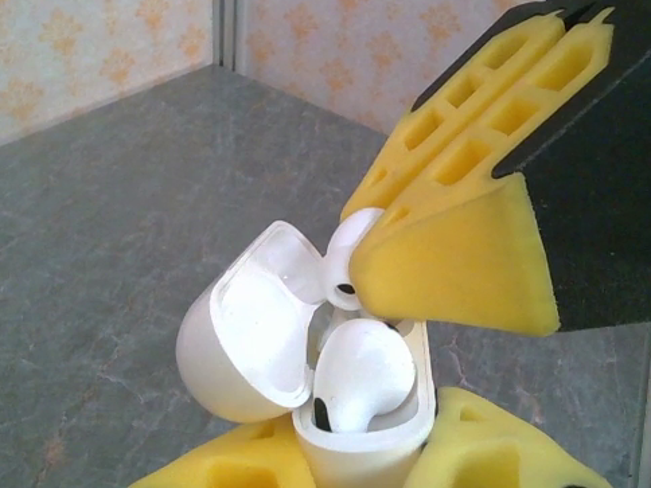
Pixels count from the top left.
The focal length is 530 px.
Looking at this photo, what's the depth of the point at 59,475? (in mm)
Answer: 352 millimetres.
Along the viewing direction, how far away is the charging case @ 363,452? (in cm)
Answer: 7 centimetres.
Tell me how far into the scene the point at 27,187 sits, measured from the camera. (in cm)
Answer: 56 centimetres.
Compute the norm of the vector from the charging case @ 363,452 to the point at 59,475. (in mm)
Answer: 354 millimetres.
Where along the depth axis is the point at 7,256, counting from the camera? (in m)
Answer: 0.49 metres.
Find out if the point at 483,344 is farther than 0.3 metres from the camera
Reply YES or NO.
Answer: YES.
